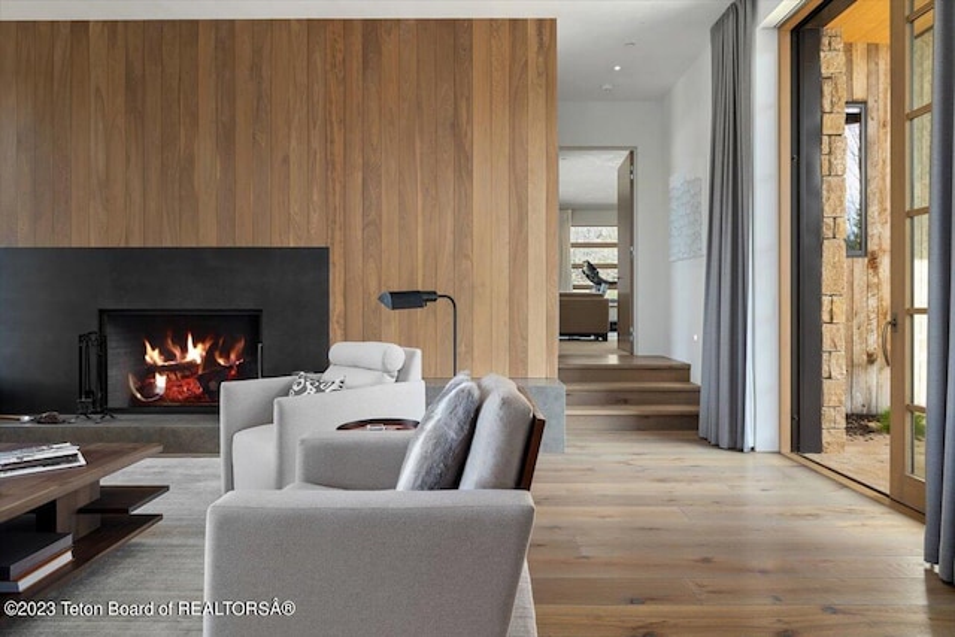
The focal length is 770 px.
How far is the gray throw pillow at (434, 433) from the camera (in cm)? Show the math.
Edges: (460, 374), (425, 491)
Real size ~ 30.8 cm
Apparent size = sqrt((460 - 425)**2 + (491 - 374)**2) = 122 px
Depth = focal length * real size / apparent size = 770 * 30.8 / 122 = 194.4 cm
